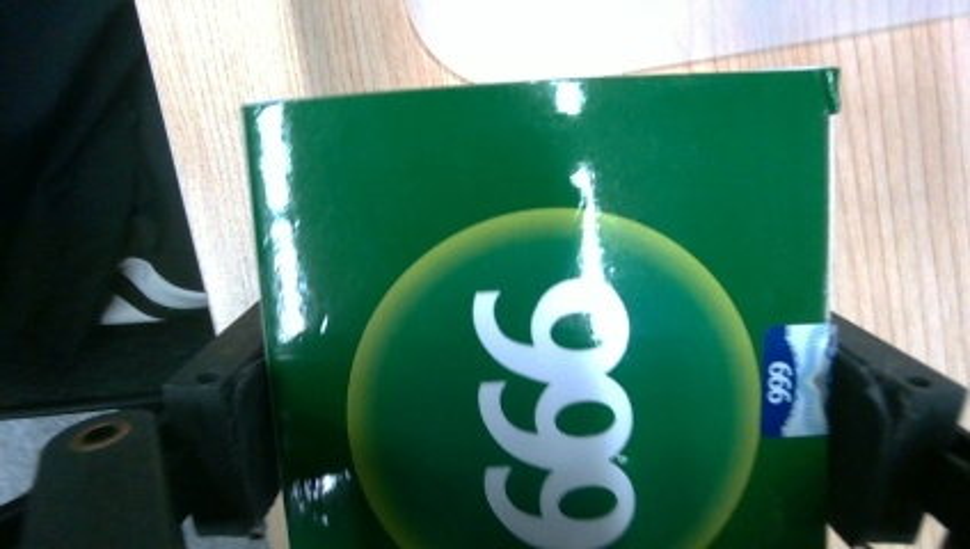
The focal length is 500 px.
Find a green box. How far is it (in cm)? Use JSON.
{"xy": [543, 243], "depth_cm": 6.4}
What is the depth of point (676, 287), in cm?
6.5
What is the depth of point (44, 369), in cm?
26.8
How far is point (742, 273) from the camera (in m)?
0.07
